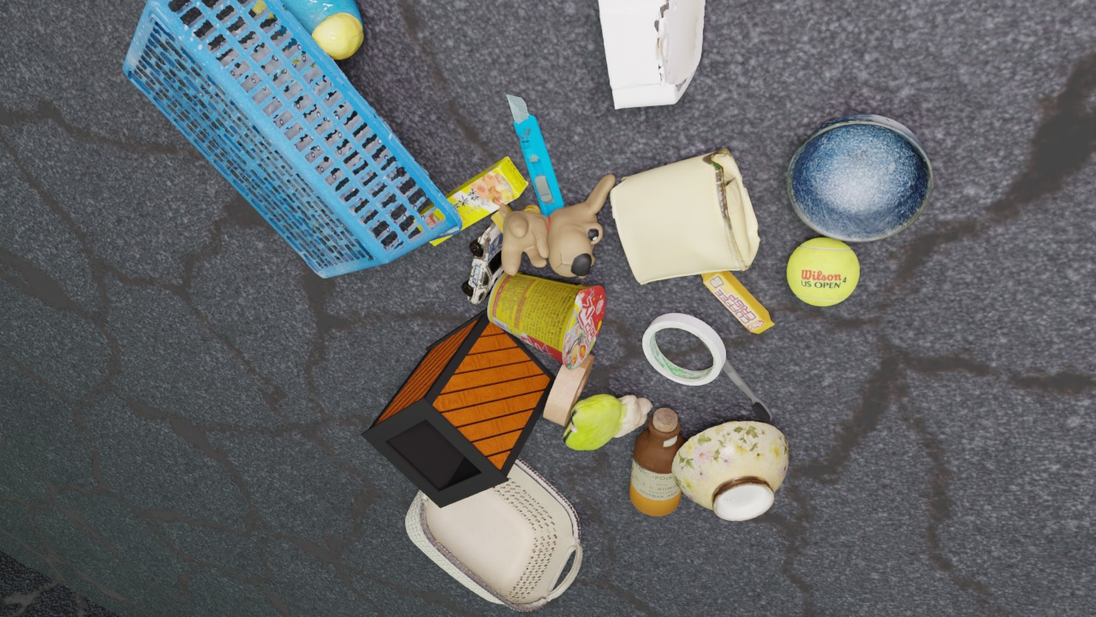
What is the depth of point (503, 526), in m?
1.069
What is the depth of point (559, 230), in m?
0.760
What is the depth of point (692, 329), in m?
0.884
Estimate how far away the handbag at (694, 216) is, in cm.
76.2
